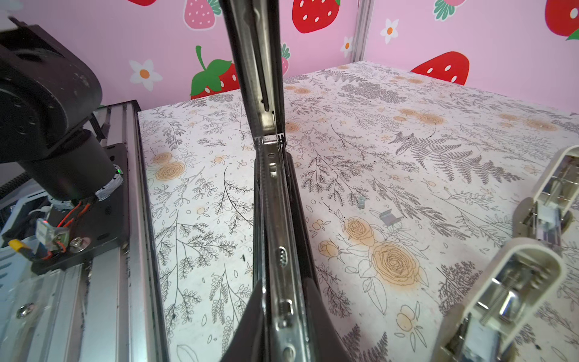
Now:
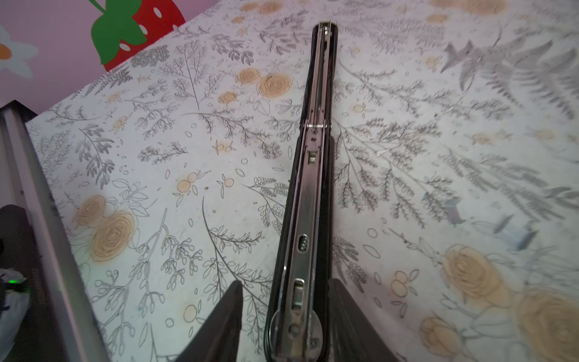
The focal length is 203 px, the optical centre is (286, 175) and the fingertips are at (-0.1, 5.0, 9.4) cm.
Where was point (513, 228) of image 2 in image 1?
[390, 216]
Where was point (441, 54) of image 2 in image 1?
[392, 135]
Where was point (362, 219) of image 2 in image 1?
[310, 195]
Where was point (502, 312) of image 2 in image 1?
[366, 247]
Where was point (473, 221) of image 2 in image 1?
[370, 209]
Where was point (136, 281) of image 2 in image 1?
[177, 192]
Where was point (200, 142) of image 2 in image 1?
[235, 143]
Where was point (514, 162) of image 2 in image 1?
[407, 191]
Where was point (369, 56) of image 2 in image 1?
[350, 127]
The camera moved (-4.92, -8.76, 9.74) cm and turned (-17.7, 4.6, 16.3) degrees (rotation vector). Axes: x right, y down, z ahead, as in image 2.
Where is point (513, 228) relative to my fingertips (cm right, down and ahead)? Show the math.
In image 1: (390, 216)
Lens distortion: small
With the camera's turn undone = (390, 216) rotated by (17.7, -4.6, -16.3) degrees = (369, 125)
Parallax in x = 369 - 513 = -144 px
Pixels from centre = 369 - 286 = 83 px
Depth = (focal length * move right - pixels from centre * move ahead) / parallax = (203 * (-4.92) - 83 * 9.74) / (-144) = (-998.76 - 808.42) / (-144) = -1807.18 / (-144) = 12.5 cm
Right of the camera ≈ 14.0 cm
Down from the camera ≈ 3.1 cm
From the fingertips = (right, down, depth) - fingertips = (14.0, 3.1, 12.5) - (-0.1, 5.0, 9.4) = (14.1, -1.9, 3.1) cm
Between the fingers? no
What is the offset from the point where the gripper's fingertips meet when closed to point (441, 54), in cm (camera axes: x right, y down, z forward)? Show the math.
In image 1: (392, 135)
Lens distortion: small
With the camera's turn undone = (392, 135) rotated by (17.7, -4.6, -16.3) degrees = (359, 36)
Parallax in x = 359 - 441 = -82 px
Pixels from centre = 359 - 286 = 73 px
Depth = (focal length * move right - pixels from centre * move ahead) / parallax = (203 * (-4.92) - 73 * 9.74) / (-82) = (-998.76 - 711.02) / (-82) = -1709.78 / (-82) = 20.9 cm
Right of the camera ≈ 16.0 cm
Down from the camera ≈ -11.7 cm
From the fingertips = (right, down, depth) - fingertips = (16.0, -11.7, 20.9) - (-0.1, 5.0, 9.4) = (16.1, -16.7, 11.5) cm
Between the fingers? no
